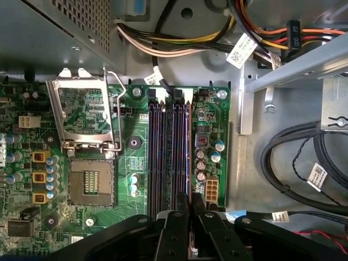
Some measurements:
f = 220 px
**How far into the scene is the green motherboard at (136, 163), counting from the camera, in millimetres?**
189 mm

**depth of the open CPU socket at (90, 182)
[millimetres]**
190 mm

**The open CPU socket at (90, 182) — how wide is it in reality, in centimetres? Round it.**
4 cm

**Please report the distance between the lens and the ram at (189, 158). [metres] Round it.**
0.17 m

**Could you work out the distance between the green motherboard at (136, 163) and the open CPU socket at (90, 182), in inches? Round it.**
2 in

